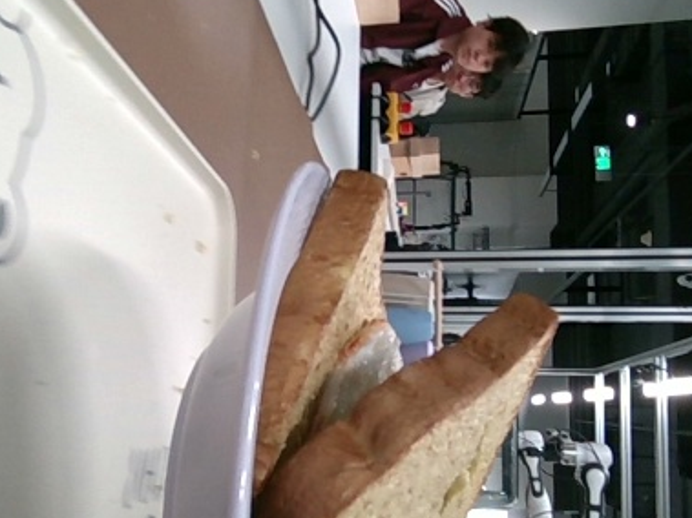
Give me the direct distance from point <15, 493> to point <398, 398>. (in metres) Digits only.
0.154
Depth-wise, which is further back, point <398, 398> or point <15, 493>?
point <15, 493>
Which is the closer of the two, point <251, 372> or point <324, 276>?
point <251, 372>
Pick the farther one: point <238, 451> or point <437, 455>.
point <437, 455>
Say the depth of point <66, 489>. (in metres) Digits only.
0.284
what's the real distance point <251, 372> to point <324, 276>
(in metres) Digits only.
0.057
